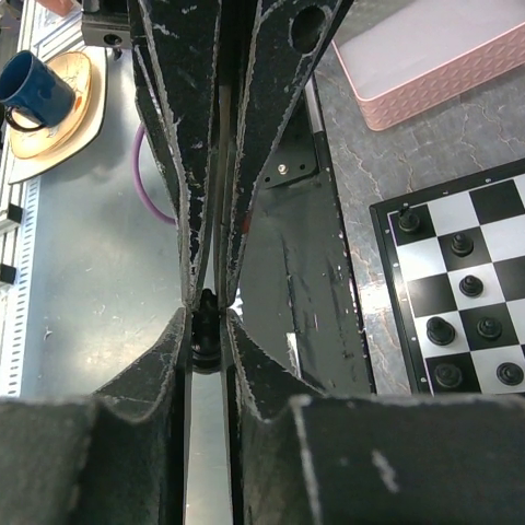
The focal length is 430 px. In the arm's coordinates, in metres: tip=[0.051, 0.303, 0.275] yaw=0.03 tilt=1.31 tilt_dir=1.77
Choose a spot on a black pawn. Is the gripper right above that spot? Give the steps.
Black pawn: pixel (440, 333)
Where the gripper would land: (368, 381)
Gap right in the image: about 0.063 m
Gap up in the image: about 0.026 m
Image right, in the arm's axes = (cos(yaw), sin(yaw)) = (cos(0.03), sin(0.03)) = (1.000, 0.030)
Image up, in the arm's axes = (-sin(yaw), cos(yaw)) = (-0.030, 1.000)
Move = gap right * image right + gap up * image up = 0.063 * (1.000, 0.030) + 0.026 * (-0.030, 1.000) = (0.062, 0.028) m
New position = tip + move = (0.051, 0.303) + (0.062, 0.028) = (0.113, 0.331) m
Distance to move = sqrt(0.062^2 + 0.028^2) = 0.068 m
Lined up (within 0.02 m)? 0.068 >= 0.02, so no
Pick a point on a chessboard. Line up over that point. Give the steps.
Chessboard: pixel (471, 245)
Where the gripper would land: (368, 381)
Gap right in the image: about 0.097 m
Gap up in the image: about 0.094 m
Image right, in the arm's axes = (cos(yaw), sin(yaw)) = (cos(0.03), sin(0.03)) = (1.000, 0.030)
Image up, in the arm's axes = (-sin(yaw), cos(yaw)) = (-0.030, 1.000)
Move = gap right * image right + gap up * image up = 0.097 * (1.000, 0.030) + 0.094 * (-0.030, 1.000) = (0.094, 0.097) m
New position = tip + move = (0.051, 0.303) + (0.094, 0.097) = (0.145, 0.400) m
Distance to move = sqrt(0.094^2 + 0.097^2) = 0.135 m
Lined up before the move (within 0.02 m)? 0.135 >= 0.02, so no
